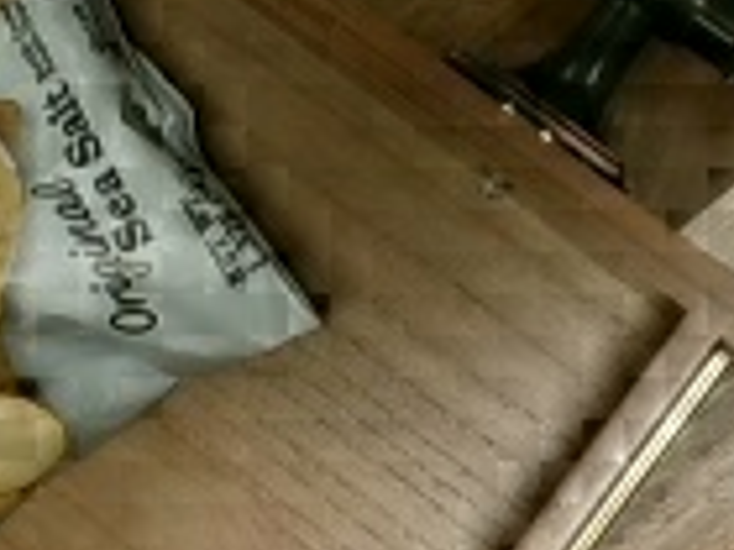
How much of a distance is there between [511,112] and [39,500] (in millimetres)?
177

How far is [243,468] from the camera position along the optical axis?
42.7 cm

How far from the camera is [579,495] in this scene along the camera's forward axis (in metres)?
0.341

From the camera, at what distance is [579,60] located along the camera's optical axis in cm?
35.6

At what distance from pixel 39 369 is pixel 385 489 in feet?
0.301

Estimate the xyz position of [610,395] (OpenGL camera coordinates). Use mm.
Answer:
(62, -31, -412)

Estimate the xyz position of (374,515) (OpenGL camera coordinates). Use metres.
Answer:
(0.002, -0.062, -0.421)

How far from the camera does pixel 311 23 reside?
0.351 metres

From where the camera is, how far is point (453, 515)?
1.370 feet

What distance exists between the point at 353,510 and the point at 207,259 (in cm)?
8.0

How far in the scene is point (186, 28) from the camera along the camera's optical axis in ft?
1.425

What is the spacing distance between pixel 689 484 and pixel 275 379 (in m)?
0.112

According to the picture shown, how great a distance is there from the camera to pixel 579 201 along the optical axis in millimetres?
334

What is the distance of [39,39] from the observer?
0.401 m

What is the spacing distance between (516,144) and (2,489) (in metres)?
0.162

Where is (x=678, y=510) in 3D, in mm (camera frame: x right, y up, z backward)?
(82, -62, -424)

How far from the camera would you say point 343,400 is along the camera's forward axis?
1.391 feet

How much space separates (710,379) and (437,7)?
15.0 centimetres
